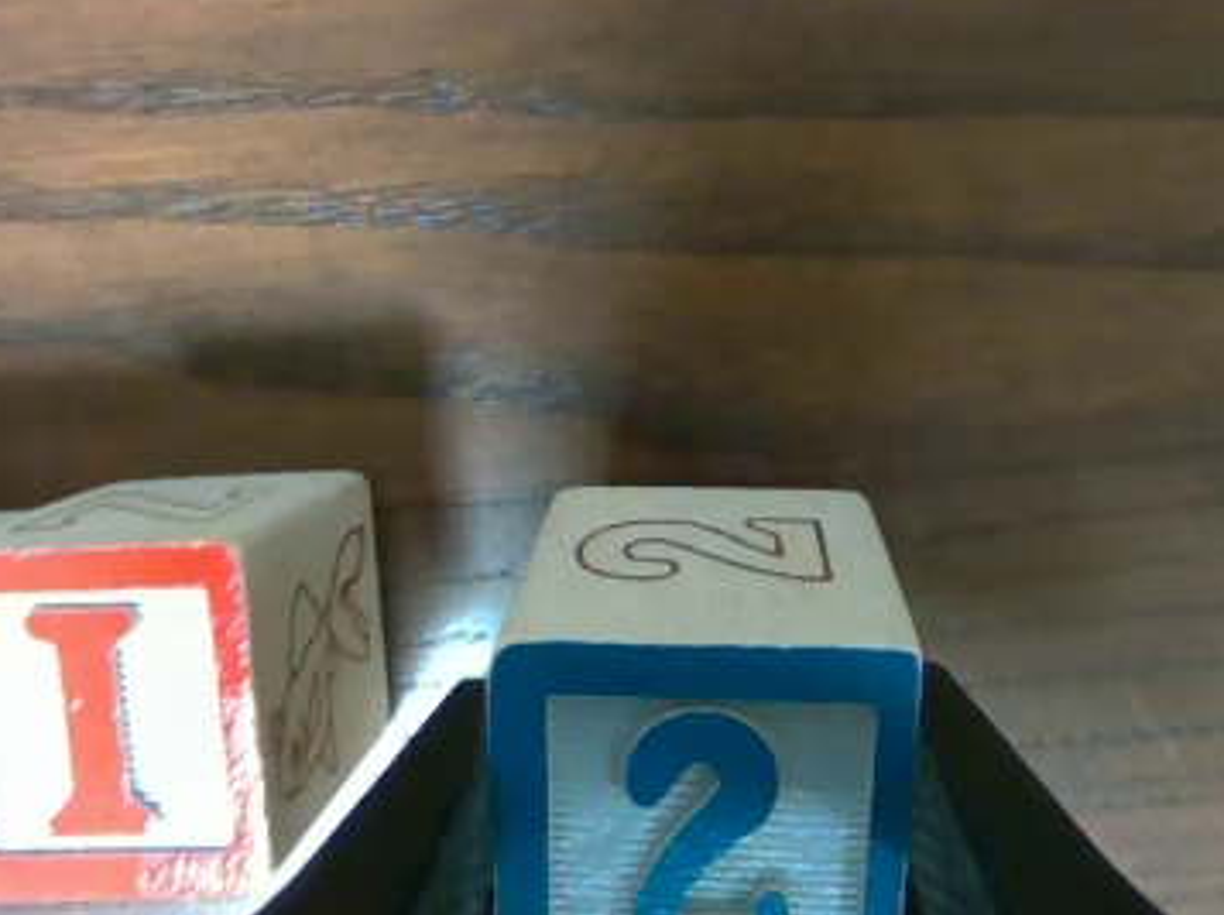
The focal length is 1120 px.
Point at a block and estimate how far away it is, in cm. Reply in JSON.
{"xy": [704, 683], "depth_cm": 7.5}
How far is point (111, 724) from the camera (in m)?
0.090
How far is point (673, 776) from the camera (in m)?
0.076
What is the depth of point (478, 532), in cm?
11.9
